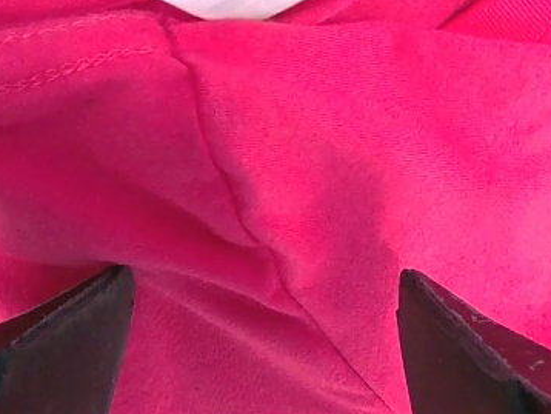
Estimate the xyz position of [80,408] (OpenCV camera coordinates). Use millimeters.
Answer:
(-38, 39, 117)

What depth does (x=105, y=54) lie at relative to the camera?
125 millimetres

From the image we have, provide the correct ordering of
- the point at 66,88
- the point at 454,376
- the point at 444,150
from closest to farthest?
the point at 454,376
the point at 66,88
the point at 444,150

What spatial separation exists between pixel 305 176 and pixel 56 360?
0.230 ft

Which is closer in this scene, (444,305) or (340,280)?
(444,305)

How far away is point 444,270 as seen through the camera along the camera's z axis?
0.541ft

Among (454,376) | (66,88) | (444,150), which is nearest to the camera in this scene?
(454,376)

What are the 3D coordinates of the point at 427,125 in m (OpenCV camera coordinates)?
(0.038, -0.020, 0.149)

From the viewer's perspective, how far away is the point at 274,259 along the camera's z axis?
0.153 m

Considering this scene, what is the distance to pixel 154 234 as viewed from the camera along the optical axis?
5.60 inches

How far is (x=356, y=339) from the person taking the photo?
16.4 centimetres

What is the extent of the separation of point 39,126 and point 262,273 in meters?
0.063

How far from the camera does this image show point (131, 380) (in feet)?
0.520

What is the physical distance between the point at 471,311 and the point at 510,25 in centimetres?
7.6

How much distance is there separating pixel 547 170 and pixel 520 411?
0.358 feet

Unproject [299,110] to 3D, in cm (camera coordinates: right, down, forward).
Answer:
(0.6, -2.2, 13.8)

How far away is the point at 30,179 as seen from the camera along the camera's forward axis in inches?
5.10

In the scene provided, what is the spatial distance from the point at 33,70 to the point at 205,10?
1.52 inches

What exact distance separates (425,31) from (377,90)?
19 millimetres

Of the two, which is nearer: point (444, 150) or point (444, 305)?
point (444, 305)

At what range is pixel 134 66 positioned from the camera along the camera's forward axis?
12.9cm

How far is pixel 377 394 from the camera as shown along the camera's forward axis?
17.4 cm
